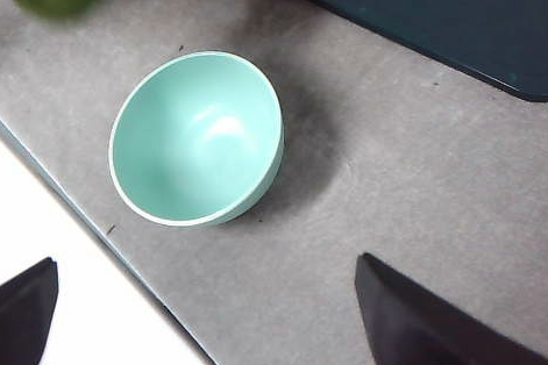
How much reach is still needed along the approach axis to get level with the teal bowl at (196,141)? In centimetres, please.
26.0 cm
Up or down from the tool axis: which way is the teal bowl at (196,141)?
Down
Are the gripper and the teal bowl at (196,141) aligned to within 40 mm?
No
